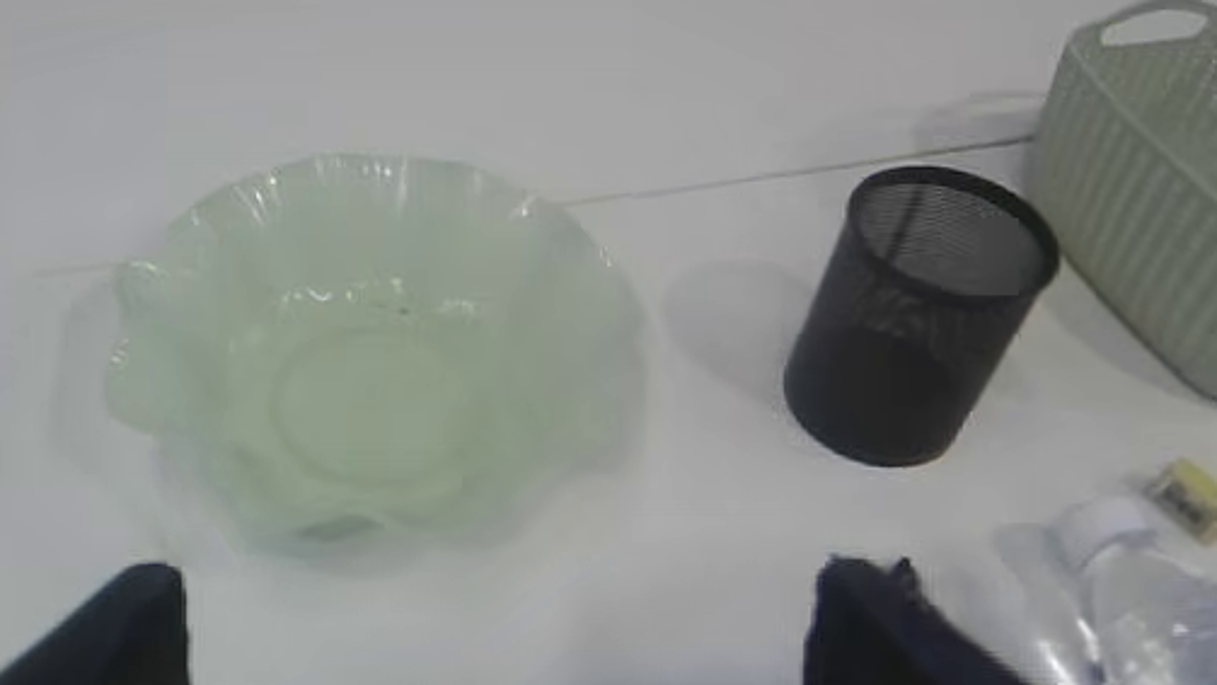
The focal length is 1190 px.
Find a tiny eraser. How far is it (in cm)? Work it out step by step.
Location: (1196, 497)
Endpoints: (1174, 524), (1213, 477)
Span in pixels = sqrt((1213 - 1174)^2 + (524 - 477)^2) = 61 px
Actual span ≈ 2.5 cm
Distance = focal length * actual span / span in pixels = 1190 * 2.5 / 61 = 48.8 cm
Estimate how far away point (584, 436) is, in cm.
46.7
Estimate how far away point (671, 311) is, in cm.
58.0
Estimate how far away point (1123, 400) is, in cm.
56.2
